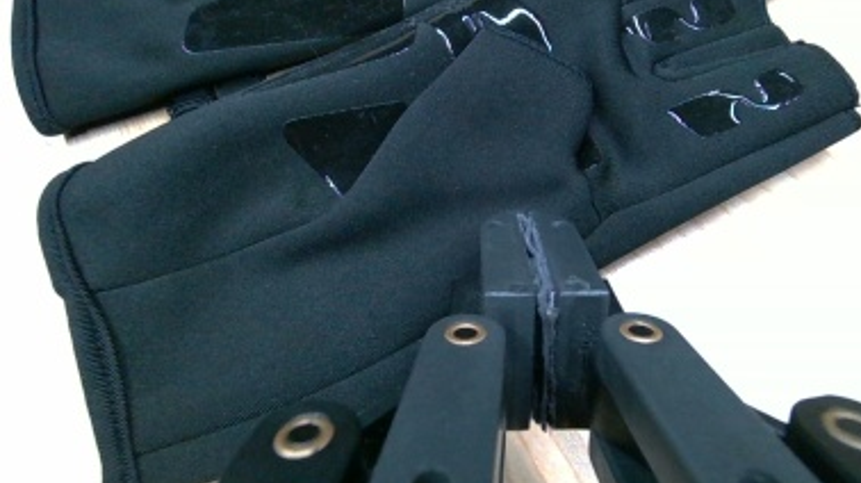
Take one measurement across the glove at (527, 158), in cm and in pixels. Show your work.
True size ≈ 18.4 cm
Opposite edges: (79, 354), (791, 43)
Apparent size = √((791 - 79)² + (354 - 43)²) = 777 px
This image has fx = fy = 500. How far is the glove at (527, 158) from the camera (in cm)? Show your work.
Depth = focal length × true size / apparent size = 500 × 18.4 / 777 = 11.8 cm
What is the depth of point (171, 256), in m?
0.111
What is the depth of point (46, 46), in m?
0.153
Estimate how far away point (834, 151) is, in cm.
12.9
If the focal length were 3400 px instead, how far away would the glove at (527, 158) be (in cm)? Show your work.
Depth = focal length × true size / apparent size = 3400 × 18.4 / 777 = 80.5 cm
